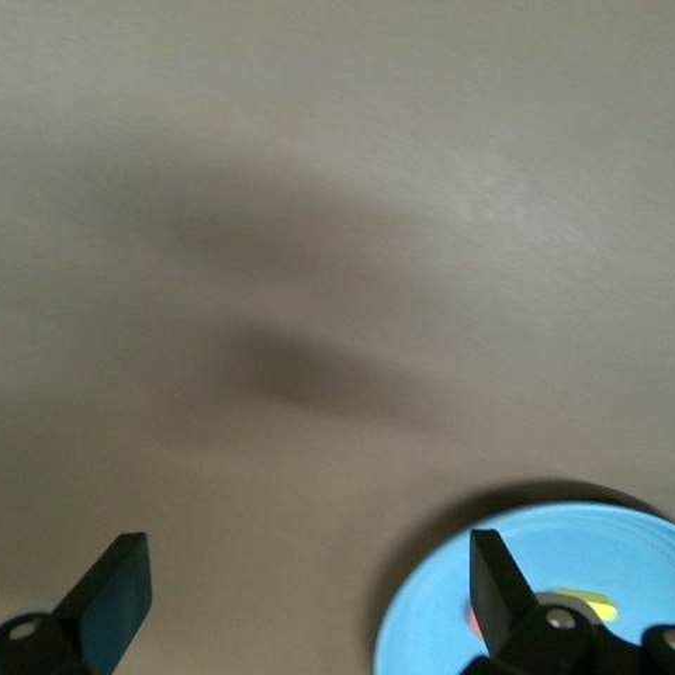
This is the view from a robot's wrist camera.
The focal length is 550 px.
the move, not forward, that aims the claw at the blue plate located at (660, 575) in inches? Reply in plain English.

Roughly 6.9 inches right and 3.0 inches down.

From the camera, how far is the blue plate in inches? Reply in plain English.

Approximately 11.0 inches.

